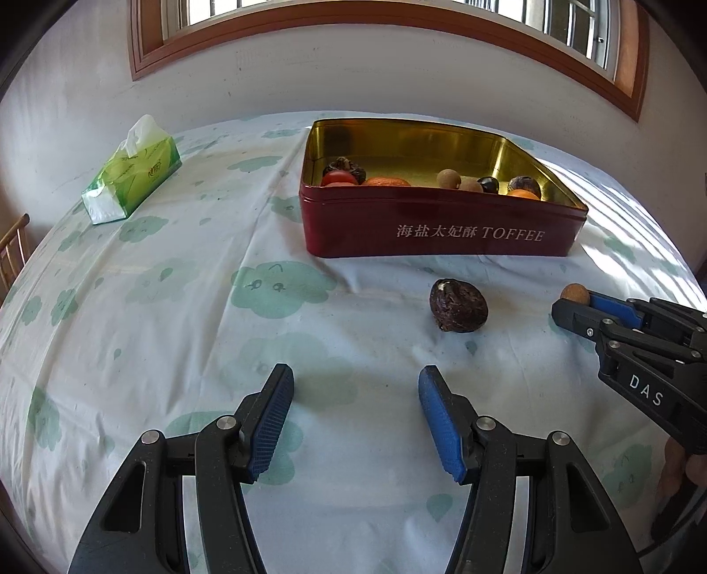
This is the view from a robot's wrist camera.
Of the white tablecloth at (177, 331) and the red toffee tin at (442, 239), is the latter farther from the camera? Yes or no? yes
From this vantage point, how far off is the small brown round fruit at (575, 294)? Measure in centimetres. 13.8 centimetres
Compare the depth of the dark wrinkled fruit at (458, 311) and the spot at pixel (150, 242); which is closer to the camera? the dark wrinkled fruit at (458, 311)
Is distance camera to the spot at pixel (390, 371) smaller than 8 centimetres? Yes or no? no
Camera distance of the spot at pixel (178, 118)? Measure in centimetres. 52.2 centimetres
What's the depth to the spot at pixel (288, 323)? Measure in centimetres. 14.5 centimetres
